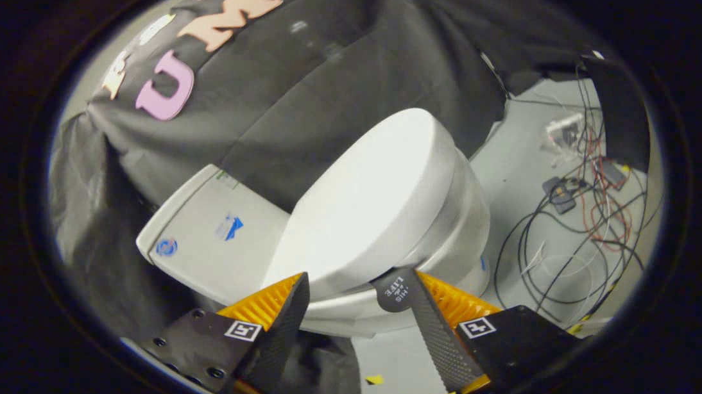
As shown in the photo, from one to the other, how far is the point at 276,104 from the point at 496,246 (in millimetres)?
816

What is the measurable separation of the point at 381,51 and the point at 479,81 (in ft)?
1.315

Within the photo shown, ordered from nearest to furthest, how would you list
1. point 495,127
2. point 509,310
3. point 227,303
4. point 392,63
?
point 509,310 < point 227,303 < point 392,63 < point 495,127

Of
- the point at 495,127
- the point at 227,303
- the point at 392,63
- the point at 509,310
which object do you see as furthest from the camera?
the point at 495,127

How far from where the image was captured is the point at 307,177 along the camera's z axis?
715 mm

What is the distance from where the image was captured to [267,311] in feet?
0.291

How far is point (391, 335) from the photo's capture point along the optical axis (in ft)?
1.485

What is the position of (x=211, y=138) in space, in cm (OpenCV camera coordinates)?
(-49.4, -23.3, 59.5)

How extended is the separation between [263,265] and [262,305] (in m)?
0.353

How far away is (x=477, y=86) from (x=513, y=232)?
0.629 metres

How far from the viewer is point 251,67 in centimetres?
52.0

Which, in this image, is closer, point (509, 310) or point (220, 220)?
point (509, 310)

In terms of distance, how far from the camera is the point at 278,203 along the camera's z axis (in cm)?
73.2

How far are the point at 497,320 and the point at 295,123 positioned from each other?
0.715m

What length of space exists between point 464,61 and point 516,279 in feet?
2.763

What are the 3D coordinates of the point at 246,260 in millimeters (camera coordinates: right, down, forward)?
(-226, 155, 393)

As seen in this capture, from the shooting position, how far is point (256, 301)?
9.7cm

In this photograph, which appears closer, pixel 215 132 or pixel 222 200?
pixel 222 200

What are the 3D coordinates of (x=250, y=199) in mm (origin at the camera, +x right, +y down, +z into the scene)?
(-264, 8, 509)

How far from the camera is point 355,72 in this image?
0.593m

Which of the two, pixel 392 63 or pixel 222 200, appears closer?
pixel 222 200

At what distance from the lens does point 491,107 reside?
0.634 m

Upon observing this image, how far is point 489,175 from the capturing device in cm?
58.5
